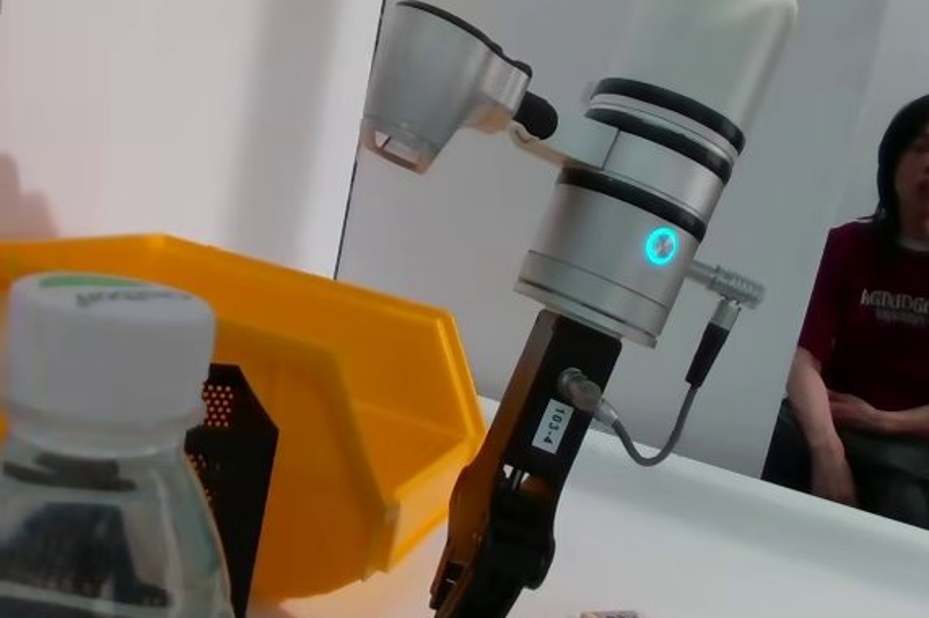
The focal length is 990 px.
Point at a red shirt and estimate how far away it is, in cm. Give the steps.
Location: (905, 327)
Opposite edges: (918, 405), (924, 252)
Size in the image = √((924 - 918)² + (405 - 252)²) = 153 px
Actual size ≈ 32.1 cm
Distance = focal length · actual size / size in the image = 990 · 32.1 / 153 = 207.7 cm
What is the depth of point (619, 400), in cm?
85.5
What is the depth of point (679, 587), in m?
0.546
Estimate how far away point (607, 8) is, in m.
0.811
